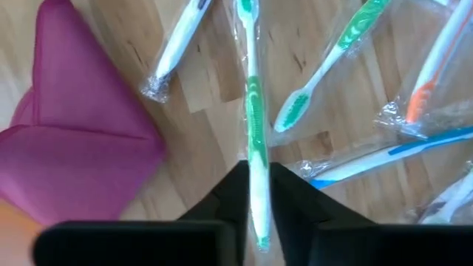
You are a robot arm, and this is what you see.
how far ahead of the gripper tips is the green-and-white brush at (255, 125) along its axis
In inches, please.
2.2 in

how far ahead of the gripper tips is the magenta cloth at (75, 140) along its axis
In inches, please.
1.7 in

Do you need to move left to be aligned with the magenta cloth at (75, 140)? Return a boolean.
true

